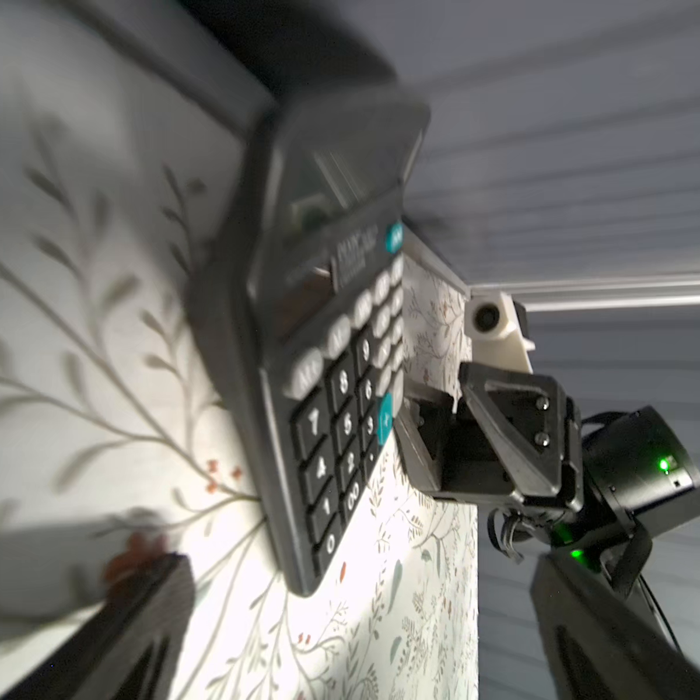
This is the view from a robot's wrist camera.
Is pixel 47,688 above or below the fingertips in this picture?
below
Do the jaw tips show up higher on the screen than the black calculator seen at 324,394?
no
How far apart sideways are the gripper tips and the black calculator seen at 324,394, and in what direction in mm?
10 left
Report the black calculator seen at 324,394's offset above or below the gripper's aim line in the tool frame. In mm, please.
19 up
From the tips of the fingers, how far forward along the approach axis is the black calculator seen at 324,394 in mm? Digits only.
44
